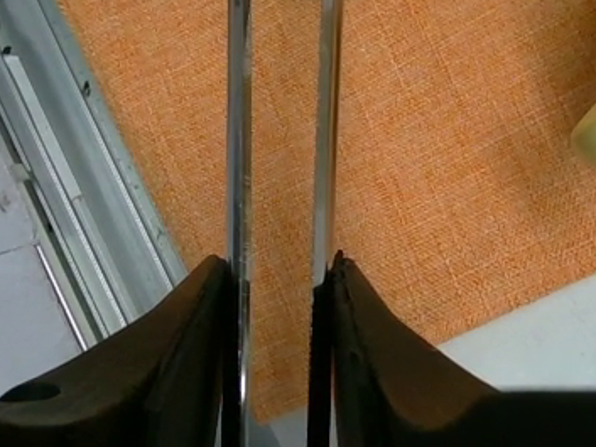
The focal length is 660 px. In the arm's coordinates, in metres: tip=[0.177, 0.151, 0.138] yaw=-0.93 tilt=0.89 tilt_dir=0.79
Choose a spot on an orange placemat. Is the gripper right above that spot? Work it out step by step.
Orange placemat: at (483, 46)
Spot straight below the gripper: (350, 236)
Gap right in the image ~ 0.051 m
Gap up in the image ~ 0.074 m
Image right, in the arm's axes = (cos(yaw), sin(yaw)) = (cos(-0.93), sin(-0.93)) = (0.598, -0.802)
Image up, in the arm's axes = (-sin(yaw), cos(yaw)) = (0.802, 0.598)
Move = gap right * image right + gap up * image up = 0.051 * (0.598, -0.802) + 0.074 * (0.802, 0.598) = (0.090, 0.003) m
Target = tip + move = (0.177, 0.151) + (0.090, 0.003) = (0.267, 0.154) m
Length of the move = sqrt(0.090**2 + 0.003**2) = 0.090 m
Lined up (within 0.02 m)? 0.090 >= 0.02, so no
